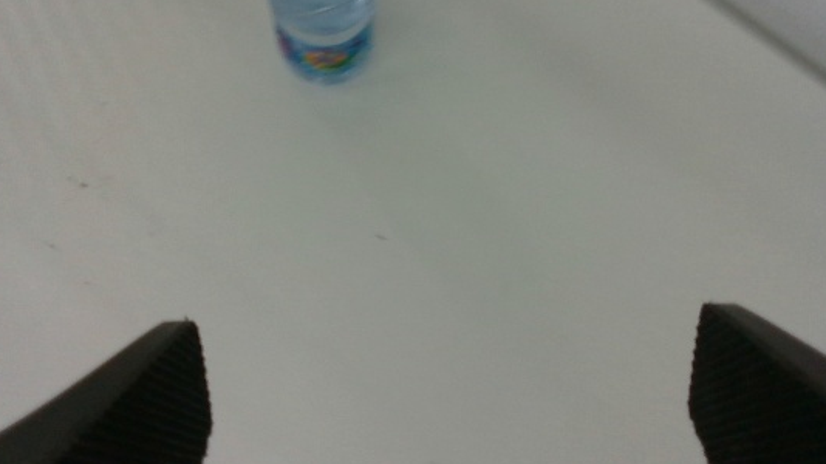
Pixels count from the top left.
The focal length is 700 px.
Query: how far in front of the tool tip is the bottle, along the approach
Give it in mm. Answer in a sentence.
Result: In the gripper's forward direction, the gap from the tips to the bottle measures 314mm.
Query: In the photo, does the bottle appear to the left of the hand? True or false?
Result: True.
Query: tell me up or down in the wrist image to point at the bottle
Answer in a sentence.
Result: To be aimed dead at the bottle, I should move in my camera view up.
